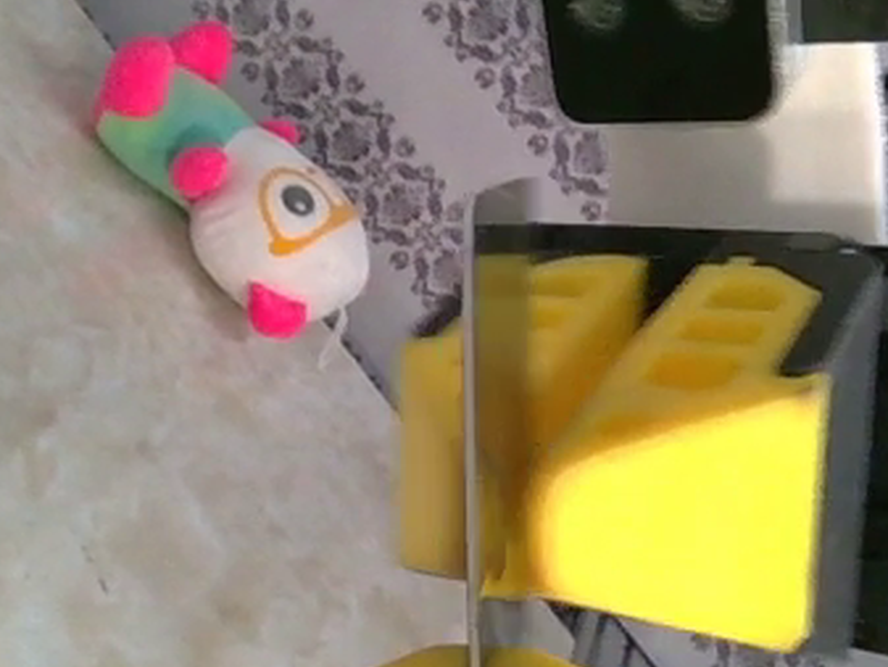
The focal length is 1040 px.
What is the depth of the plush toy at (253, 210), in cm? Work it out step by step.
True size ≈ 18.7 cm
Endpoints: (132, 40), (328, 315)
Apparent size = √((328 - 132)² + (315 - 40)²) = 338 px
Depth = focal length · true size / apparent size = 1040 · 18.7 / 338 = 57.5 cm
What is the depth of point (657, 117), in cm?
18.0
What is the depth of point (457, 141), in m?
0.73
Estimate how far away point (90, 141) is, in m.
0.60
